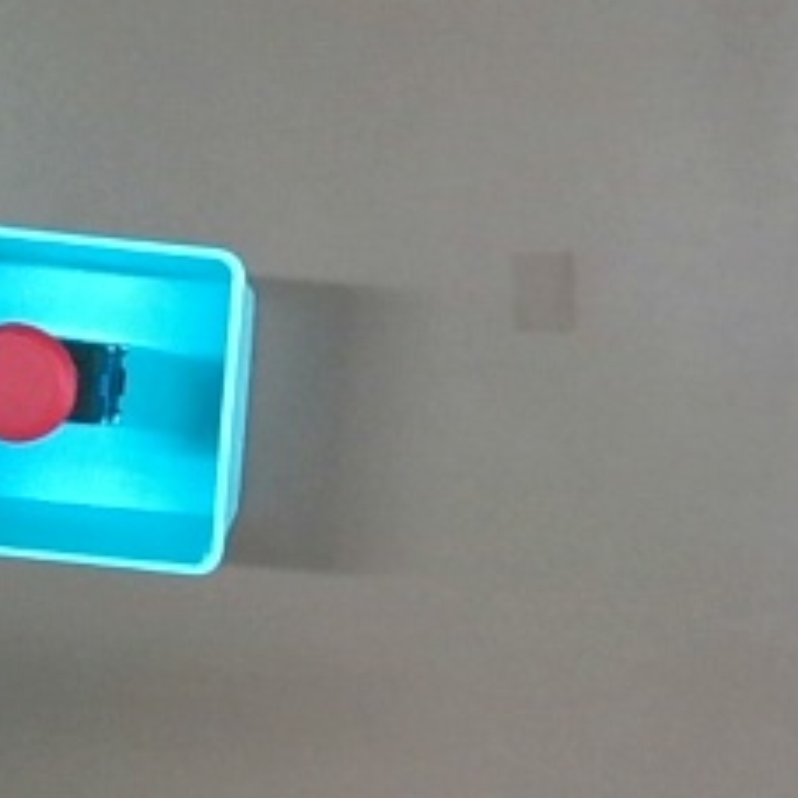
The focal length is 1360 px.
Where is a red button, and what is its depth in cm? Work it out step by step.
Location: (15, 369)
Edges: (15, 323), (15, 439)
Span in pixels = 439 - 323 = 116 px
True span: about 3.7 cm
Depth = focal length * true span / span in pixels = 1360 * 3.7 / 116 = 43.4 cm
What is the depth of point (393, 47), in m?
0.505
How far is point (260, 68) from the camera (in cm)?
50.4
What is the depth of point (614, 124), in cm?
51.3
